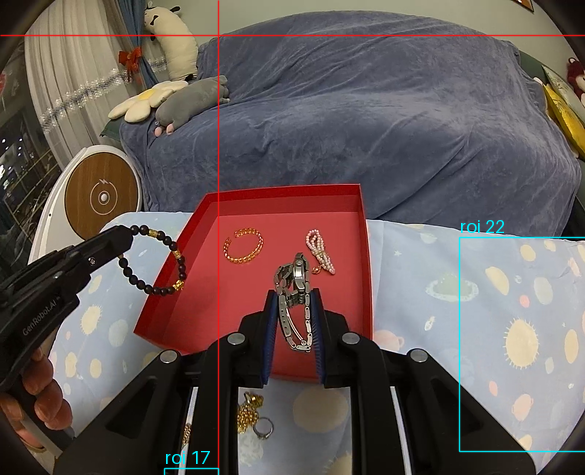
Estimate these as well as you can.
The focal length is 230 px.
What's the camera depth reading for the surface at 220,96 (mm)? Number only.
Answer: 1010
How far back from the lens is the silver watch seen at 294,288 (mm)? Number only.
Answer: 124
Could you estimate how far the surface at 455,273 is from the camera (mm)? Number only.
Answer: 217
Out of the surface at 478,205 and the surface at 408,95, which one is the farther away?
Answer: surface at 408,95
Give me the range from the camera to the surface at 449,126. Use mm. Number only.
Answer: 526
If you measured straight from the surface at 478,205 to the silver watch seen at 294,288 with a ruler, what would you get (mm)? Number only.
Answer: 777
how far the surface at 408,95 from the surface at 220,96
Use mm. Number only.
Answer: 944
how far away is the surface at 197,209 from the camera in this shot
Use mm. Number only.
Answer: 319
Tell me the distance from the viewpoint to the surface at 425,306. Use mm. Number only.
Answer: 202
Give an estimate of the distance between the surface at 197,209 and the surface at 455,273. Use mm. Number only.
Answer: 366
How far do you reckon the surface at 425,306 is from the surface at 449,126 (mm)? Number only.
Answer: 647
